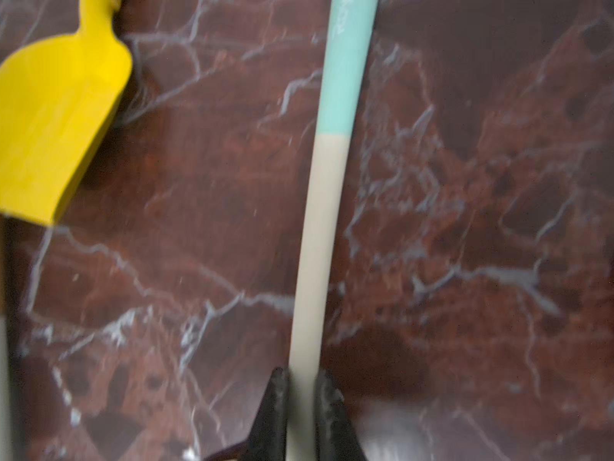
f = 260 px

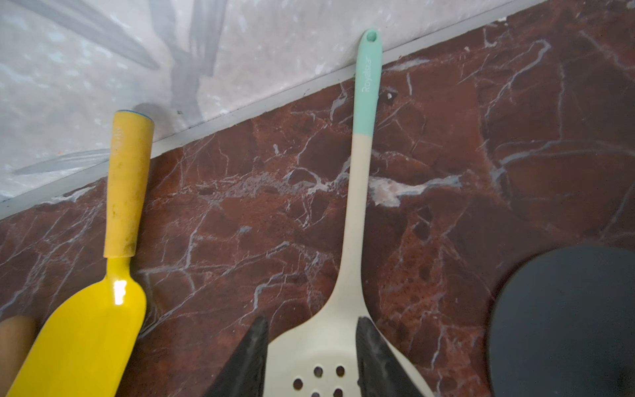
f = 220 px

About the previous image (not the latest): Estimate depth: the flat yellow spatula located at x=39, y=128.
The distance from the camera to the flat yellow spatula located at x=39, y=128 is 4.5 inches.

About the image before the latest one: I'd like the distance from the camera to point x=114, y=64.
In camera coordinates, point x=114, y=64 has a depth of 4.6 inches.

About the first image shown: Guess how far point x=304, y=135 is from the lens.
From where the picture was taken, point x=304, y=135 is about 4.5 inches away.

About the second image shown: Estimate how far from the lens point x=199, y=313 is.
Measured from the camera, point x=199, y=313 is 6.0 inches away.

